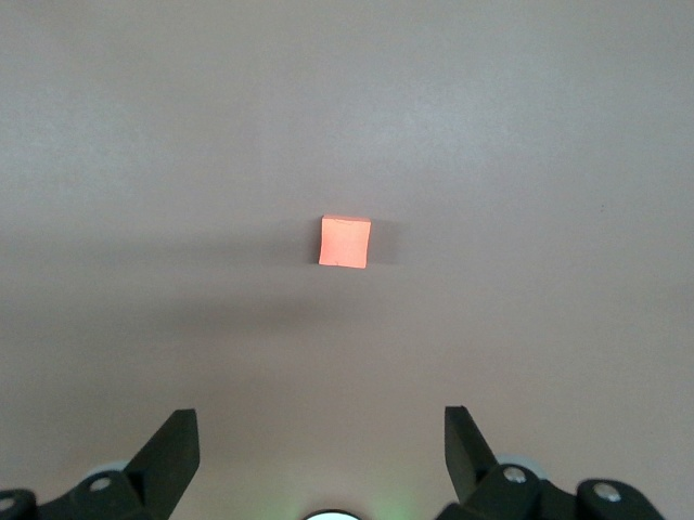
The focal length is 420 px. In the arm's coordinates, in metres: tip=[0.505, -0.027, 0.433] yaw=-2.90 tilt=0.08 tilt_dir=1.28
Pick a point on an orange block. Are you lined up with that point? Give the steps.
Orange block: pixel (345, 233)
Where the gripper would land: (351, 252)
Gap right in the picture ≈ -0.007 m
Gap up in the picture ≈ 0.024 m
Picture right, in the arm's axes = (cos(yaw), sin(yaw)) = (cos(-2.90), sin(-2.90)) = (-0.971, -0.239)
Picture up, in the arm's axes = (-sin(yaw), cos(yaw)) = (0.239, -0.971)
Move = gap right * picture right + gap up * picture up = -0.007 * (-0.971, -0.239) + 0.024 * (0.239, -0.971) = (0.013, -0.022) m
Goal = tip + move = (0.505, -0.027) + (0.013, -0.022) = (0.518, -0.049) m
Distance to move = sqrt(0.013^2 + (-0.022)^2) = 0.026 m
Lined up (within 0.02 m)? 0.026 >= 0.02, so no
